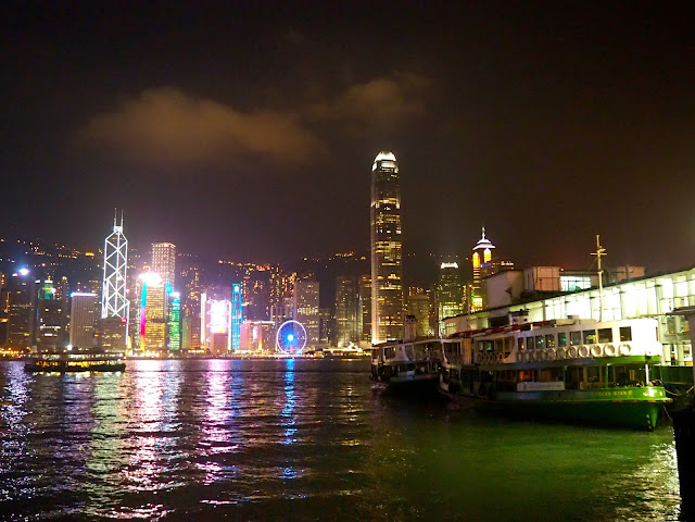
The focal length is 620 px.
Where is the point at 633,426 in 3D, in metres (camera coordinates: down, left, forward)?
(9.72, -16.80, 36.22)

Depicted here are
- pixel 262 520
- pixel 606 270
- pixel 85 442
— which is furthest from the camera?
pixel 606 270

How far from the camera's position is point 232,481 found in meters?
25.8

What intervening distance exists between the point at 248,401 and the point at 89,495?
4398cm

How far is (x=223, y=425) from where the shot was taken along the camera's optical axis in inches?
1763

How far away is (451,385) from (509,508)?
4012 centimetres

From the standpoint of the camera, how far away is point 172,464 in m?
29.5

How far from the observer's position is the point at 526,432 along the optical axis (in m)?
37.5

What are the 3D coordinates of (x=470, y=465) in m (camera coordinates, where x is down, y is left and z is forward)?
(9.30, -5.60, 28.03)

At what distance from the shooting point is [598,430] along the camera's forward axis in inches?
1446

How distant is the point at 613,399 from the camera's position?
3650cm

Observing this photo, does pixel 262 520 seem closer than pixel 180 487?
Yes

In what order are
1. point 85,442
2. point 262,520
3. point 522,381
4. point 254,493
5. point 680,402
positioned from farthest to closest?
point 522,381 > point 85,442 > point 680,402 > point 254,493 > point 262,520

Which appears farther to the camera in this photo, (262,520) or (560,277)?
(560,277)

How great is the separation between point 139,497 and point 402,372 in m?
54.0

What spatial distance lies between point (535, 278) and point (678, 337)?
95.6 feet

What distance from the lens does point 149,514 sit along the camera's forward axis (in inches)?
821

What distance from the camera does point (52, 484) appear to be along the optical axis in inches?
1007

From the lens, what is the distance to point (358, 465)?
28953 mm

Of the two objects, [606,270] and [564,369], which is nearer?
[564,369]

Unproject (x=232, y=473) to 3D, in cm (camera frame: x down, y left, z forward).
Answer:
(941, 508, 2736)

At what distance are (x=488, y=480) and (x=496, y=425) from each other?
1717 cm

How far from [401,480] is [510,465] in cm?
532
